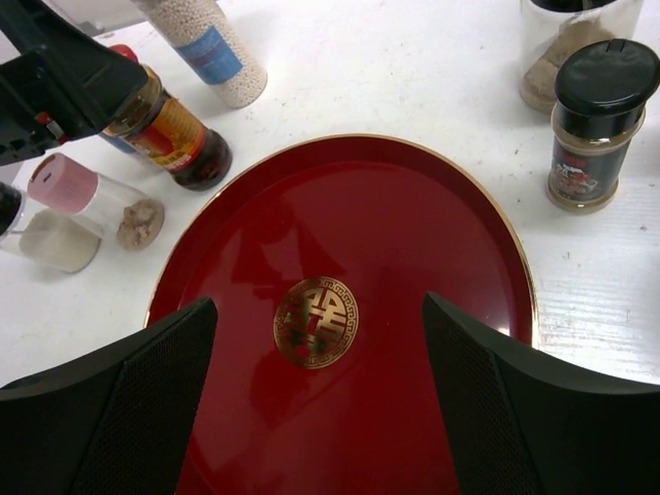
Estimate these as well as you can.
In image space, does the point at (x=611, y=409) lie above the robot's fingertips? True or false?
False.
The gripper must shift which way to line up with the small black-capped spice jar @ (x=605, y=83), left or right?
The answer is right.
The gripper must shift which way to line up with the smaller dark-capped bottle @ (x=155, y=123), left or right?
The answer is left.
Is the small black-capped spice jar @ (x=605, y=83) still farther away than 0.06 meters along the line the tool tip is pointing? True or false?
True.
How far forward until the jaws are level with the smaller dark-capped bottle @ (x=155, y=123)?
Approx. 8.5 inches.
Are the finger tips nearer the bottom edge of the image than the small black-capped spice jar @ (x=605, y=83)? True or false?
True.
